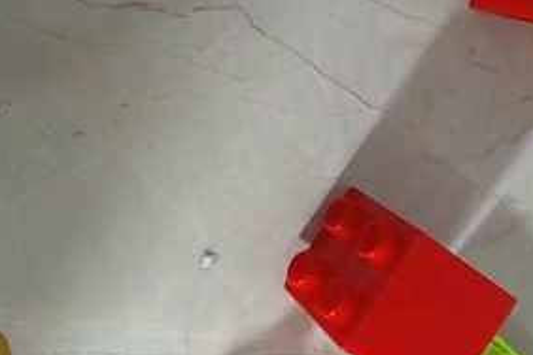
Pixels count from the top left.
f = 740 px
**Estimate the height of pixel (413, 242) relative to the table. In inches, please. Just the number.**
1.2

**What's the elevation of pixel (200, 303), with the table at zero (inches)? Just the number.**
0.0

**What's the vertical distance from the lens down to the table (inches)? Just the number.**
6.2

